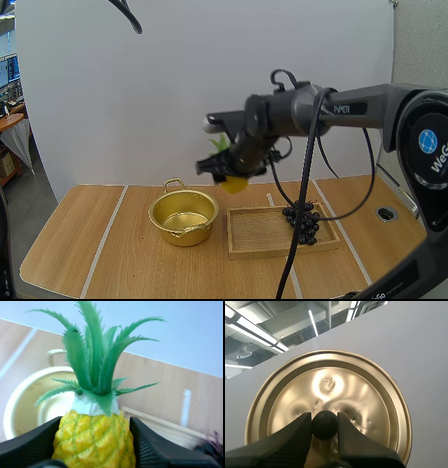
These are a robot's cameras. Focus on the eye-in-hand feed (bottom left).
Where along the depth axis is the pot seen at (x=25, y=402), counting from the camera? (Unit: cm)
24.6cm

Where along the depth axis is the spot at pixel (x=202, y=408), counting from the camera? (Unit: cm)
29.2cm

Where along the depth axis is the spot at pixel (x=178, y=378), counting from the camera? (Unit: cm)
32.4cm

Where along the depth axis is the spot at pixel (x=57, y=323), counting from the camera? (Unit: cm)
35.3cm

Where along the depth axis is the spot at pixel (x=146, y=383), counting from the camera? (Unit: cm)
32.0cm

Where along the depth axis is the spot at pixel (x=215, y=395), counting from the camera? (Unit: cm)
30.3cm

